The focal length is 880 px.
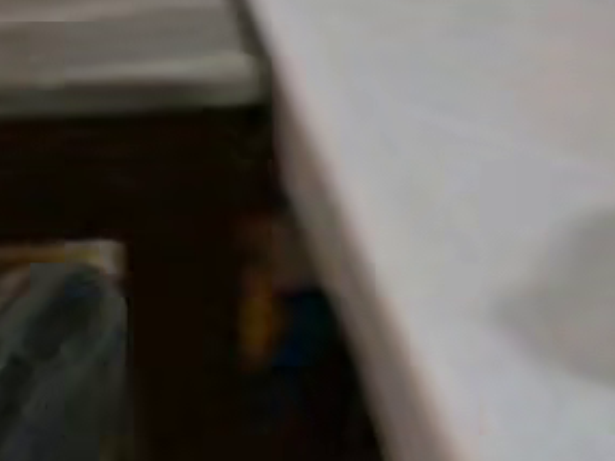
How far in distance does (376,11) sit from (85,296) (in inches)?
14.71

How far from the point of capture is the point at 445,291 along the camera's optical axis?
0.745 ft

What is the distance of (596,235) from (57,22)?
0.887ft

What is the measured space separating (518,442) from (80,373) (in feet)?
0.388

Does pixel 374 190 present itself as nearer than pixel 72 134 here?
Yes

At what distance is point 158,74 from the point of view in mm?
364

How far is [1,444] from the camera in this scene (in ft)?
0.223

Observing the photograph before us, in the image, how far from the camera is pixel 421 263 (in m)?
0.239

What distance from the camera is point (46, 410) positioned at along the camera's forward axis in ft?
0.249

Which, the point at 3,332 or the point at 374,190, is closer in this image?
the point at 3,332

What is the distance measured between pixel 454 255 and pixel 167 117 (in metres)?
0.171

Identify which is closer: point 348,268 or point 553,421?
point 553,421

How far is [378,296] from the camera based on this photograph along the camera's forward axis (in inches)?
9.36

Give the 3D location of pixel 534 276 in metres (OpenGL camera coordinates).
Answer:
(0.061, -0.013, -0.234)

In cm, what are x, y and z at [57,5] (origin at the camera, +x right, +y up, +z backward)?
(-11.9, 10.7, -43.0)

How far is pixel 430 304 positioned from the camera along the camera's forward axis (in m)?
0.223

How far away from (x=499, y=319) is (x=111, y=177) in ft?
0.727

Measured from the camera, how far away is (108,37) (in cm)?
39.6

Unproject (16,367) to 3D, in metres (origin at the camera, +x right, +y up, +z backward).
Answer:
(-0.024, -0.012, -0.075)

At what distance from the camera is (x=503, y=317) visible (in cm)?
21.8

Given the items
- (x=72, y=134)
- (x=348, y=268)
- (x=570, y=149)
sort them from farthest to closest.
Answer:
(x=72, y=134)
(x=570, y=149)
(x=348, y=268)

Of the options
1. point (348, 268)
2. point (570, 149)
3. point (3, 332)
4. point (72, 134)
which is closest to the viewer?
point (3, 332)

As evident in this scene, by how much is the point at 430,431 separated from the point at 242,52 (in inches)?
8.96
